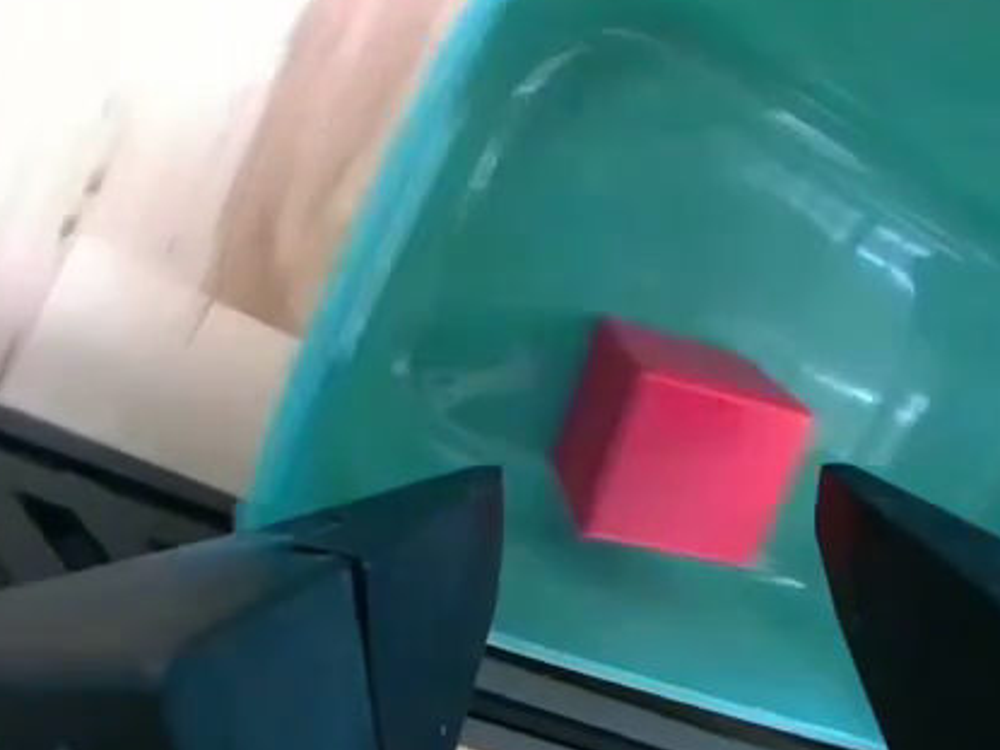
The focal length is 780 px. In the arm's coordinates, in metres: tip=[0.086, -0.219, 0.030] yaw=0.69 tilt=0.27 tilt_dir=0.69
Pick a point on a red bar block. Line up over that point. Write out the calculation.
Red bar block: pixel (675, 456)
Spot straight below the gripper: (636, 466)
Error right in the picture: about 0.006 m
Error up in the picture: about 0.001 m
Picture right, in the arm's axes = (cos(yaw), sin(yaw)) = (cos(0.69), sin(0.69)) = (0.771, 0.637)
Picture up, in the arm's axes = (-sin(yaw), cos(yaw)) = (-0.637, 0.771)
Move = error right * picture right + error up * picture up = 0.006 * (0.771, 0.637) + 0.001 * (-0.637, 0.771) = (0.004, 0.005) m
New position = tip + move = (0.086, -0.219) + (0.004, 0.005) = (0.090, -0.214) m
Length of the move = sqrt(0.004^2 + 0.005^2) = 0.006 m
Lined up already (within 0.02 m)? 0.006 < 0.02, so yes
